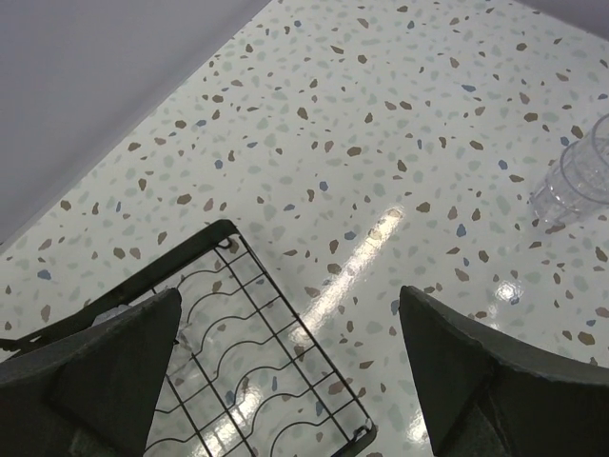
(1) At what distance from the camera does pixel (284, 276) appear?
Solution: Its depth is about 0.477 m.
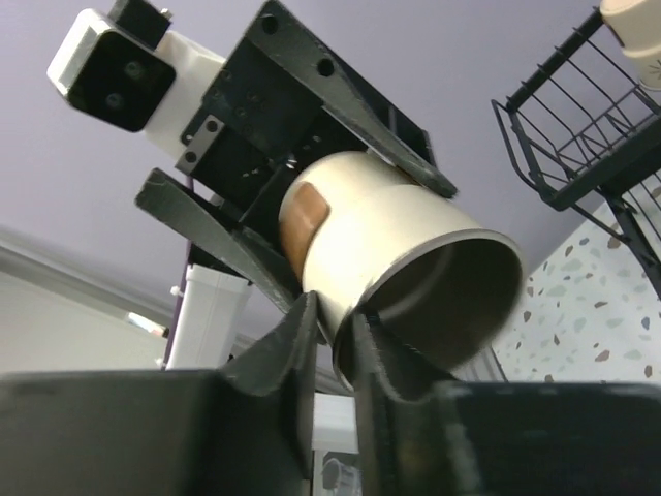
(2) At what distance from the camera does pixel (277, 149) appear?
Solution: Its depth is about 0.213 m.
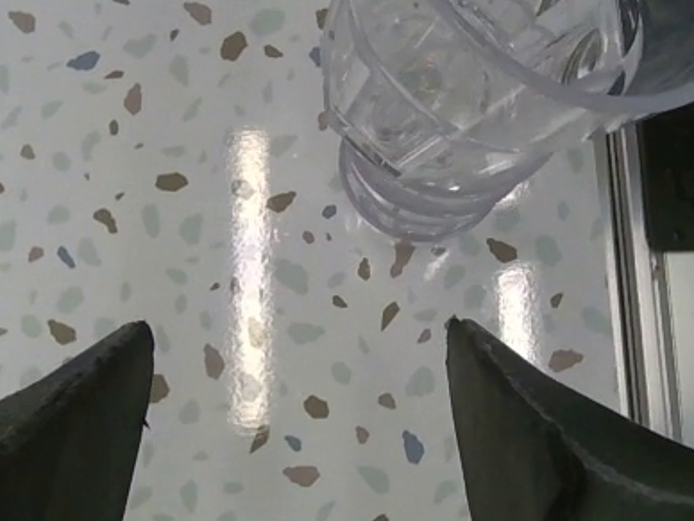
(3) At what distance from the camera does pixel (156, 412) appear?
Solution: Its depth is about 0.422 m.
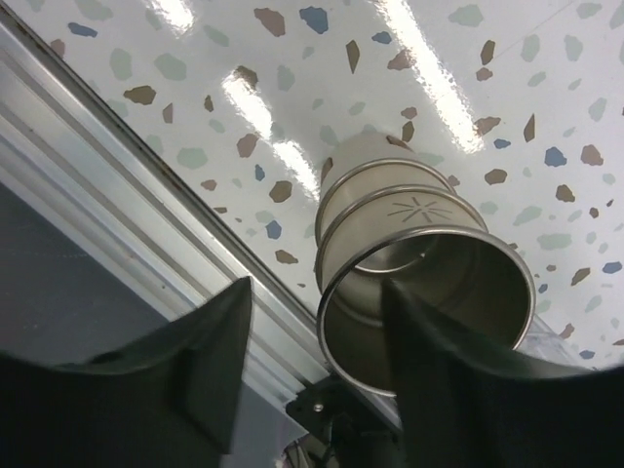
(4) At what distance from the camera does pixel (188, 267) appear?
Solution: Its depth is about 0.306 m.
